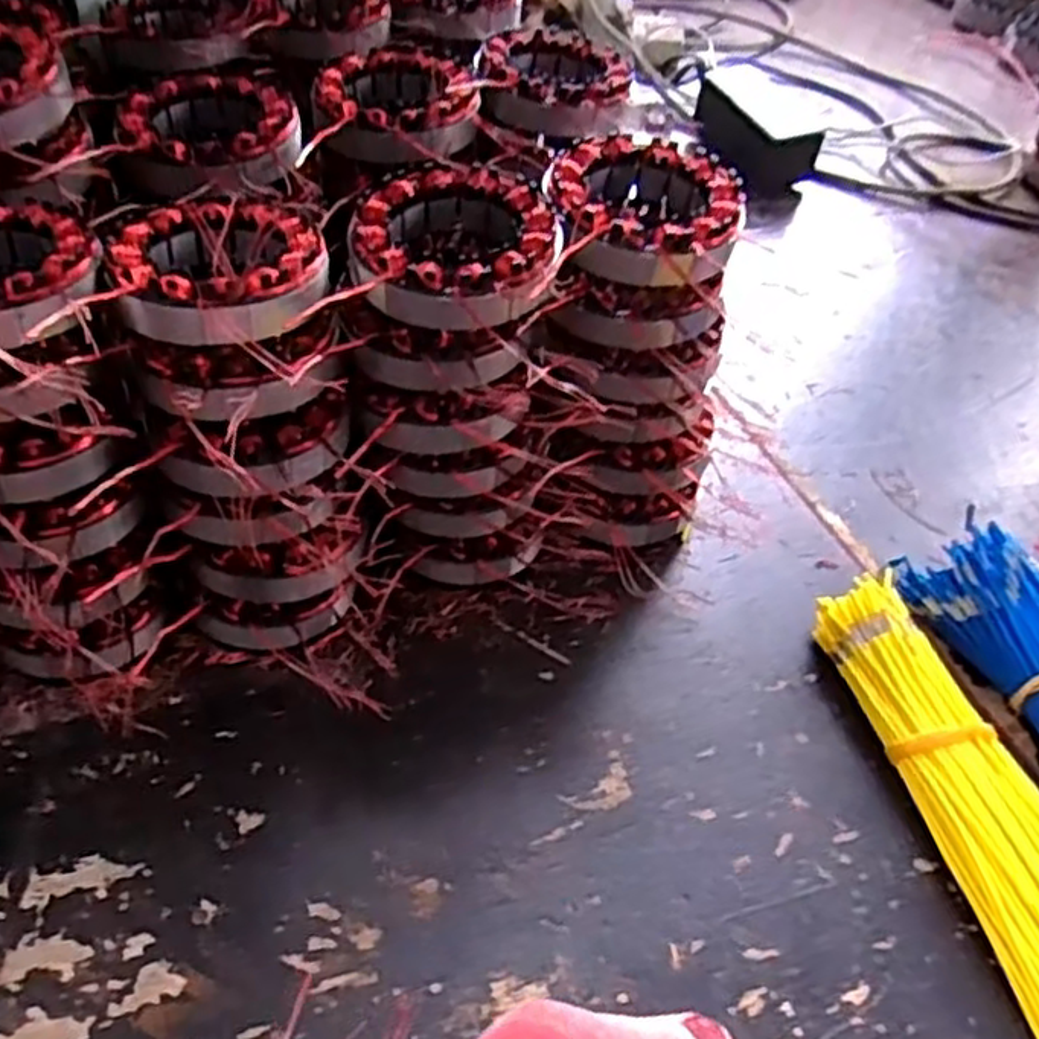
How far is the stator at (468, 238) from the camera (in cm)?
40.6
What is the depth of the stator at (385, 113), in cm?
50.8
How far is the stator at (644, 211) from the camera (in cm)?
42.7
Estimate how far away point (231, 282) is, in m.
0.372
